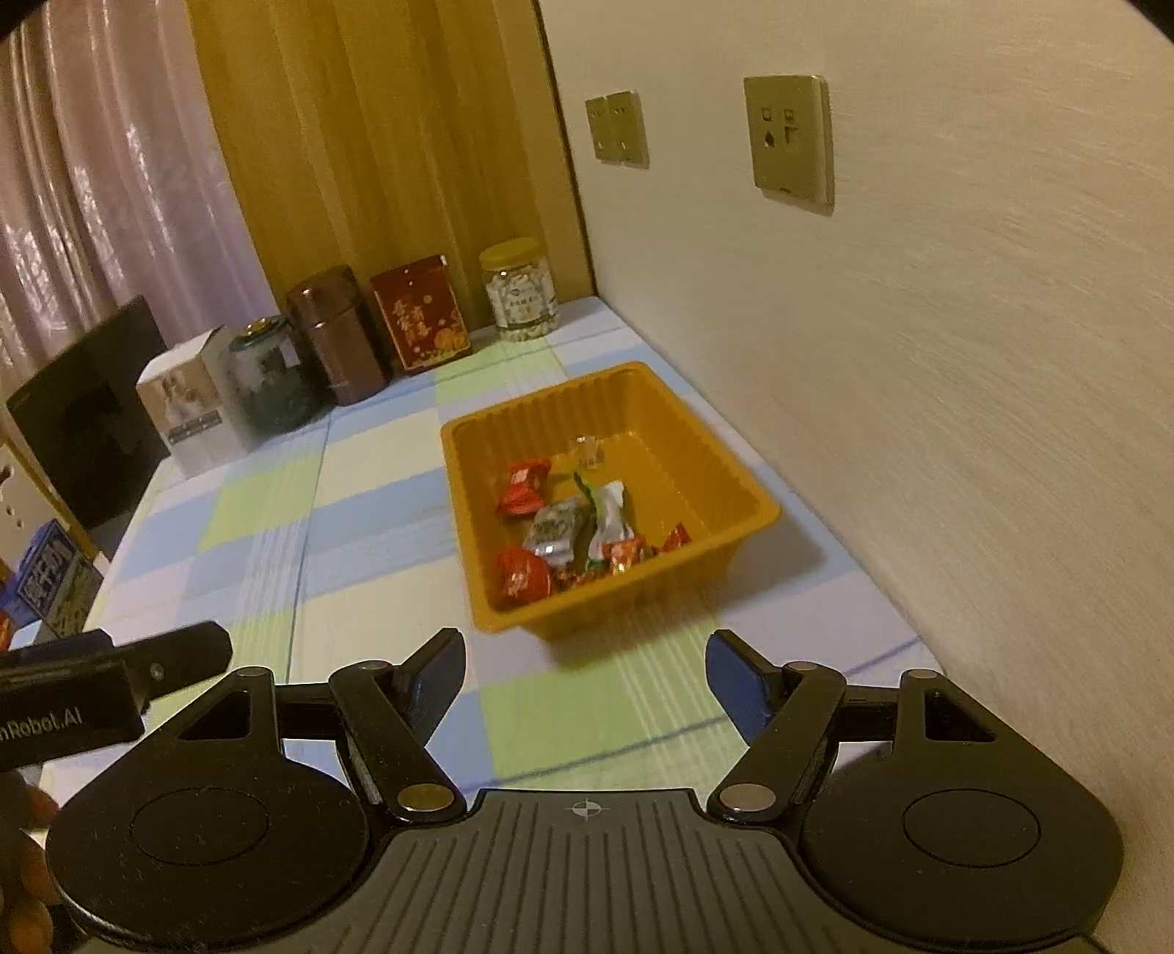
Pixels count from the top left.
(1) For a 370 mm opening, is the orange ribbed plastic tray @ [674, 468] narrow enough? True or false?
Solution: true
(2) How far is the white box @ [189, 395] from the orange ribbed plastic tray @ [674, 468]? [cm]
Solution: 67.9 cm
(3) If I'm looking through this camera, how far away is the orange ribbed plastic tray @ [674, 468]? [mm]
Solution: 482 mm
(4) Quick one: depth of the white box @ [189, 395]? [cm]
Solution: 63.5 cm
